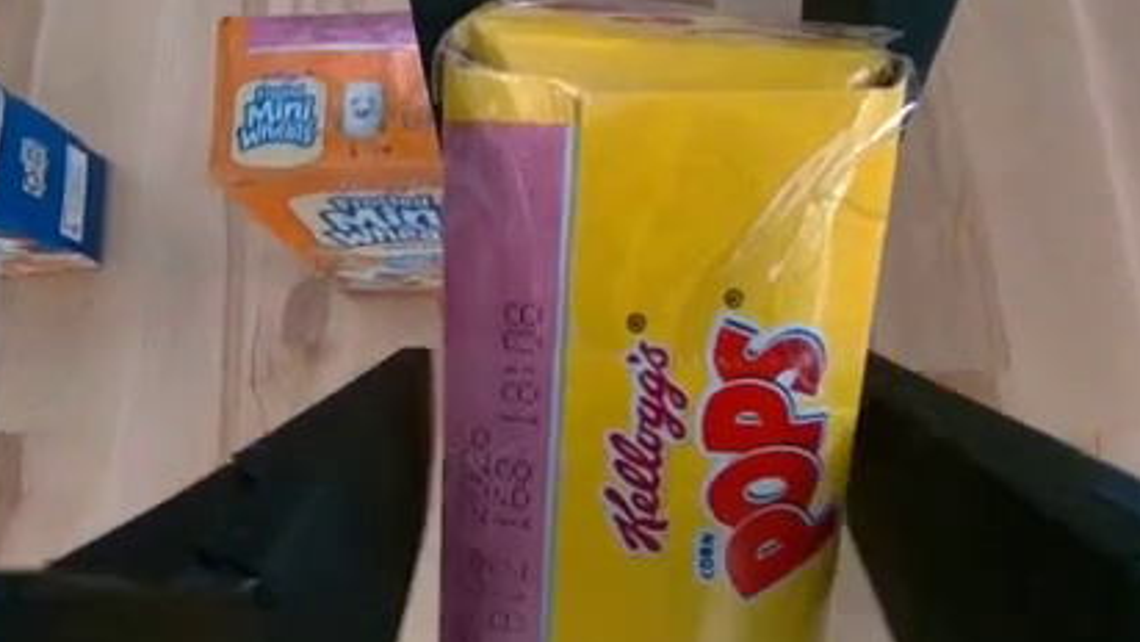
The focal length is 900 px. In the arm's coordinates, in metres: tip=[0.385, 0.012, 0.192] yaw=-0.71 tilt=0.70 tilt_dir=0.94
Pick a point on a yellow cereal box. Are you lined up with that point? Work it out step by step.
Yellow cereal box: pixel (668, 134)
Going straight down, the gripper lands at: (641, 380)
Offset right in the picture: about 0.002 m
Offset up in the picture: about 0.016 m
Picture right, in the arm's axes = (cos(yaw), sin(yaw)) = (cos(-0.71), sin(-0.71)) = (0.758, -0.652)
Picture up, in the arm's axes = (-sin(yaw), cos(yaw)) = (0.652, 0.758)
Move = offset right * picture right + offset up * picture up = 0.002 * (0.758, -0.652) + 0.016 * (0.652, 0.758) = (0.012, 0.011) m
New position = tip + move = (0.385, 0.012) + (0.012, 0.011) = (0.397, 0.023) m
Length of the move = sqrt(0.012^2 + 0.011^2) = 0.016 m
Lined up (within 0.02 m)? 0.016 < 0.02, so yes
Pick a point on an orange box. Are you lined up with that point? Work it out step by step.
Orange box: pixel (325, 142)
Going straight down, the gripper lands at: (641, 380)
Offset right in the picture: about -0.068 m
Offset up in the picture: about 0.067 m
Picture right, in the arm's axes = (cos(yaw), sin(yaw)) = (cos(-0.71), sin(-0.71)) = (0.758, -0.652)
Picture up, in the arm's axes = (-sin(yaw), cos(yaw)) = (0.652, 0.758)
Move = offset right * picture right + offset up * picture up = -0.068 * (0.758, -0.652) + 0.067 * (0.652, 0.758) = (-0.008, 0.095) m
New position = tip + move = (0.385, 0.012) + (-0.008, 0.095) = (0.377, 0.107) m
Length of the move = sqrt((-0.008)^2 + 0.095^2) = 0.095 m
Lined up (within 0.02 m)? 0.095 >= 0.02, so no
